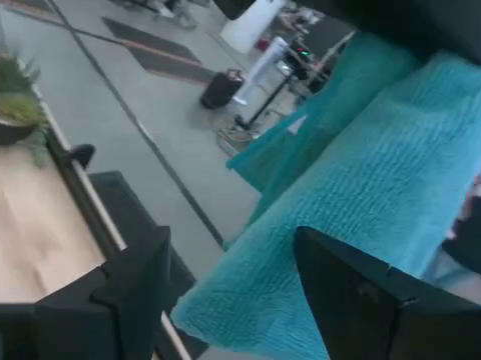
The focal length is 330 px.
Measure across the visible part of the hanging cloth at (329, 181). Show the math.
True span ≈ 8.3 cm
Edge pixels: (253, 142), (441, 239)
Apparent span = √((441 - 253)² + (239 - 142)²) = 212 px
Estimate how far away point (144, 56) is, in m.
3.633
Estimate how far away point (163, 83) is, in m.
3.397
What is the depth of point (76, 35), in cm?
300.8
